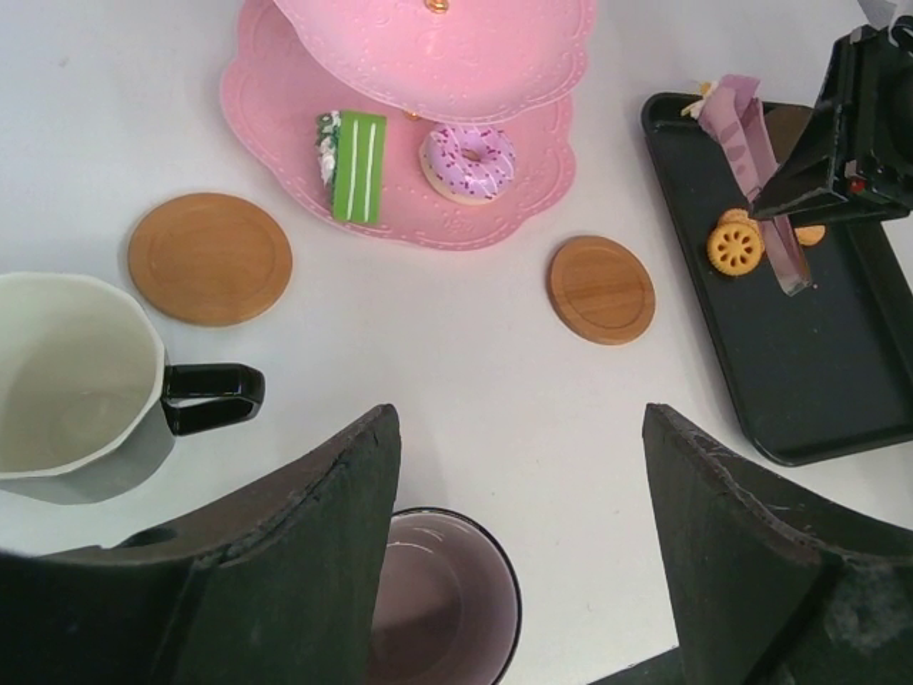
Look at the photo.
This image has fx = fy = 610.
Query: To move the brown coaster at (211, 263) off the picture by the shortest route, should it be slid right or left?
Result: left
Query: Scanning the image from right to left, would you reach the green striped pastry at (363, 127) before or after the gripper?
Result: after
